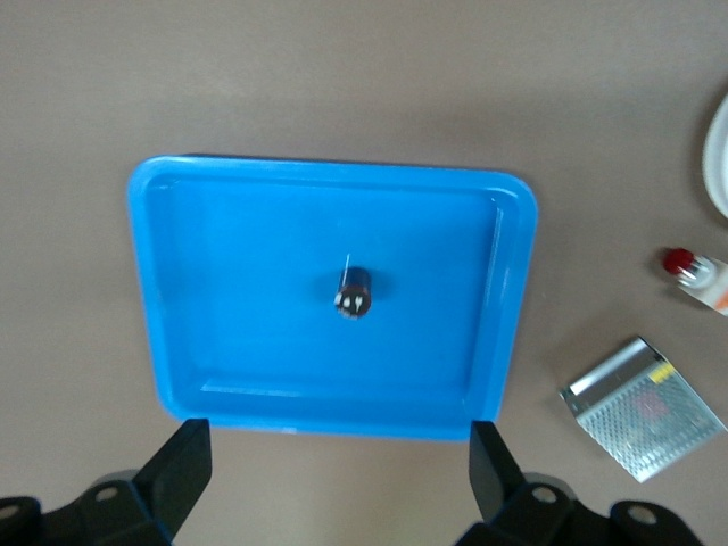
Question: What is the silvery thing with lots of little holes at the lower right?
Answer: It is a metal box with a perforated cover, which looks like a power supply.

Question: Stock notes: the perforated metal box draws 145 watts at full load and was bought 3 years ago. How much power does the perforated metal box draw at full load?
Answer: 145 watts

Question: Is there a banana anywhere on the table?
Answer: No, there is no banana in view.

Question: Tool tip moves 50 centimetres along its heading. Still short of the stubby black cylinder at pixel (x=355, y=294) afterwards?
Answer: No.

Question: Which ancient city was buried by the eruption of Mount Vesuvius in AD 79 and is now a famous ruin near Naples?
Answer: Pompeii

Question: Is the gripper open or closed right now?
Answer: The gripper is open, with its two black fingers wide apart.

